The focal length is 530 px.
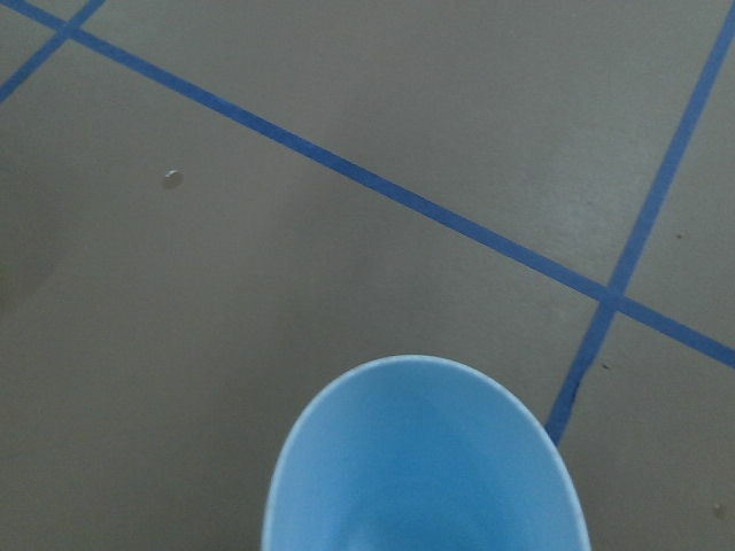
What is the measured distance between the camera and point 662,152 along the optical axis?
0.330 m

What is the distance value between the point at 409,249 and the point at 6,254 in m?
0.228

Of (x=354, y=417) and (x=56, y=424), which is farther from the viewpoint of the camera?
(x=56, y=424)

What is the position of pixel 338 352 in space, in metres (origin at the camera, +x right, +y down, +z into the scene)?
(-0.016, 0.042, 0.280)

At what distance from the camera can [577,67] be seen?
1.160 ft

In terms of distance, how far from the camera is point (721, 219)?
1.027 feet

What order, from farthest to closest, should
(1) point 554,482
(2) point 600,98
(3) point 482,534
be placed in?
(2) point 600,98 → (3) point 482,534 → (1) point 554,482

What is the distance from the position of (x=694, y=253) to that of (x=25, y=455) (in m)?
0.374

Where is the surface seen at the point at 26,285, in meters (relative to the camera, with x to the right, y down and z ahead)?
(-0.188, 0.007, 0.292)

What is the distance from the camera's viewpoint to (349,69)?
350 mm

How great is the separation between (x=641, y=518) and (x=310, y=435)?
19.7 cm

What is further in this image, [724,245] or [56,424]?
[724,245]

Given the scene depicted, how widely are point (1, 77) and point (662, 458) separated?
1.480 feet

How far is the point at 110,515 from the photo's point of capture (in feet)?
0.822

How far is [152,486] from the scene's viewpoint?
256 mm

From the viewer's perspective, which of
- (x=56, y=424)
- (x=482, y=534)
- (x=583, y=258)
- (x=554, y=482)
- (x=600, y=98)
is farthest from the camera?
(x=600, y=98)

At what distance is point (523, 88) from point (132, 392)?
0.973 ft

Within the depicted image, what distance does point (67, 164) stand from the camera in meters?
0.320

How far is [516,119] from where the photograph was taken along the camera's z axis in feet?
1.106

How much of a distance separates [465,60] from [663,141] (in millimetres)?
136

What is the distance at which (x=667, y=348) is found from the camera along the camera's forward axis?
0.284 metres

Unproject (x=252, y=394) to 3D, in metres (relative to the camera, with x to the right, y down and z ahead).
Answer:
(-0.059, 0.062, 0.272)

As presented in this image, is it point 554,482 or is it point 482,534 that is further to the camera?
point 482,534
